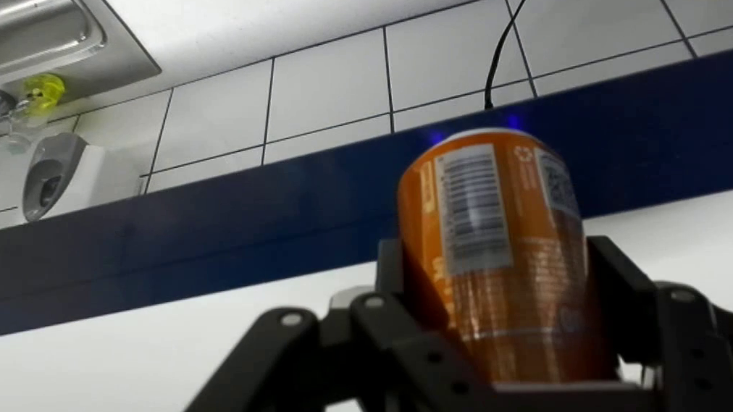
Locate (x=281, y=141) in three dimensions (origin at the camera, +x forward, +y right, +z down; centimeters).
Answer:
(81.4, -12.9, -9.8)

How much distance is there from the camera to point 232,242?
0.880ft

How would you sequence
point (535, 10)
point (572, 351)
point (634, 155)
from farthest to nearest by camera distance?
point (535, 10) > point (634, 155) > point (572, 351)

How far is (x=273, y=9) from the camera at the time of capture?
2.831 ft

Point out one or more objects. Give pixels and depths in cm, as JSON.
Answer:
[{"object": "can", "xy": [484, 208], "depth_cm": 14.0}]

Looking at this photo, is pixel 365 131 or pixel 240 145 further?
pixel 240 145

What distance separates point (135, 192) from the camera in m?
0.844

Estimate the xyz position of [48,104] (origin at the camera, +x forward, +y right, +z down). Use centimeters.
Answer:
(94.6, -54.7, -17.5)

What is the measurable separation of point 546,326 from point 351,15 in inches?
32.65

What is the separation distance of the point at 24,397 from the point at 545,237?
0.368 m

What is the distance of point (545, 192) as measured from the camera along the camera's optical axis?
144mm

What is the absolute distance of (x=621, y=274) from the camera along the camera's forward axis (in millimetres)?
131

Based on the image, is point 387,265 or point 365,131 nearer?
point 387,265

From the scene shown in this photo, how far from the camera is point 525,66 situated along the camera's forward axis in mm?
742

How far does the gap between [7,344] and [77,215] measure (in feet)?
0.250

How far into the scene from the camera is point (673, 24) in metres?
0.700

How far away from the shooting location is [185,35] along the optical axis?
35.51 inches

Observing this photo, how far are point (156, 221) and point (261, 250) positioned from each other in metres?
0.073
